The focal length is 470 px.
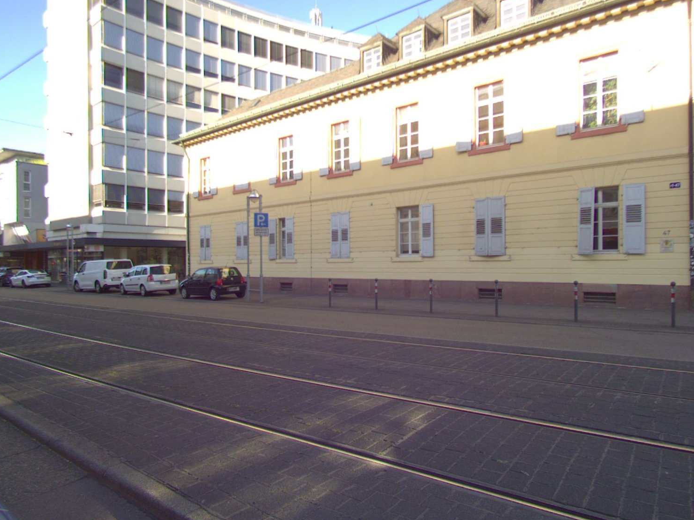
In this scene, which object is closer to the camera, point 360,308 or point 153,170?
point 360,308

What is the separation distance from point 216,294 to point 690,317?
16.6 metres

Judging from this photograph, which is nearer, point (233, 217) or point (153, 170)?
point (233, 217)

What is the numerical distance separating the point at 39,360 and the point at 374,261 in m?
14.0

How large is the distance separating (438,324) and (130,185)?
34.8 meters

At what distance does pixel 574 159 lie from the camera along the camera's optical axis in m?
14.8

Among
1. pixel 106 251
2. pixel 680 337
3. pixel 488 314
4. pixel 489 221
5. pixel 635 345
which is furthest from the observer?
pixel 106 251

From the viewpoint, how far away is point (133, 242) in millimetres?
37489

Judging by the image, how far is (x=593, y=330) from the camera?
10363 millimetres

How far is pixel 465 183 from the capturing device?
17115mm

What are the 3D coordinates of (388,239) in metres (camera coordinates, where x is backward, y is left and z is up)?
(-19.31, -1.74, 0.81)

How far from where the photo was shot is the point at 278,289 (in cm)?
2355

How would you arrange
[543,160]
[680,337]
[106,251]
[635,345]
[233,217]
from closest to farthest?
[635,345]
[680,337]
[543,160]
[233,217]
[106,251]

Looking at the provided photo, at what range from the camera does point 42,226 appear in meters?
51.6

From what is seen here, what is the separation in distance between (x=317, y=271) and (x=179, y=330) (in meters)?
11.7

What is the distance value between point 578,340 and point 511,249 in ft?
25.2

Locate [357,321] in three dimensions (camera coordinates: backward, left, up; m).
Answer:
(-12.60, -0.28, -1.63)

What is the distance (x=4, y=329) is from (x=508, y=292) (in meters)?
14.6

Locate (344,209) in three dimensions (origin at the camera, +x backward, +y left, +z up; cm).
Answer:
(-2081, 13, 221)

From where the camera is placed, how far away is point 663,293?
1334cm

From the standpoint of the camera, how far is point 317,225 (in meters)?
21.9

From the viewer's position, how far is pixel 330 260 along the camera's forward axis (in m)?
21.3
